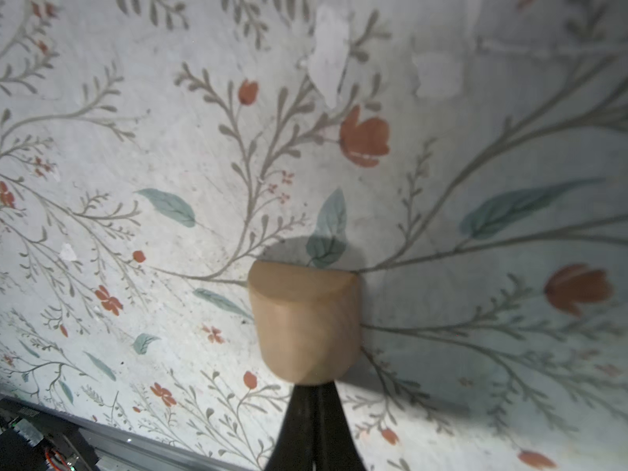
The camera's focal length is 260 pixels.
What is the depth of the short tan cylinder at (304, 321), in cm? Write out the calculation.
True size ≈ 3.4 cm
Opposite edges: (304, 267), (304, 384)
Size in the image = 384 - 267 = 117 px
Distance = focal length · true size / size in the image = 260 · 3.4 / 117 = 7.6 cm
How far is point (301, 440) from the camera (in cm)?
6.2
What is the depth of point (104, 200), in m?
0.109
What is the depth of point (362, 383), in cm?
9.4
